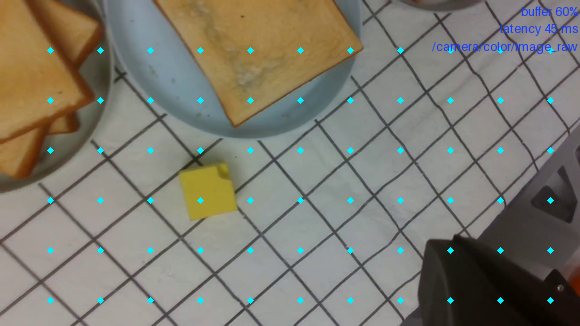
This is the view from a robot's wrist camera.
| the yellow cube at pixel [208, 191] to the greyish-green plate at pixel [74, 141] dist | 10 cm |
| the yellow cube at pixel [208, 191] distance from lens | 29 cm |
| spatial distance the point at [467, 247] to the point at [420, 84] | 28 cm |
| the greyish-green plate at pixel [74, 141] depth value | 30 cm |
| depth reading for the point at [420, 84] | 36 cm |
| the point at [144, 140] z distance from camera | 31 cm |
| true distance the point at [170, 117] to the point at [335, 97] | 13 cm |
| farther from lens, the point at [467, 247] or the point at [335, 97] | The point at [335, 97] |
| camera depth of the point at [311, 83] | 34 cm |
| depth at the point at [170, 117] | 32 cm |
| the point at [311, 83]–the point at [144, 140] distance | 14 cm |
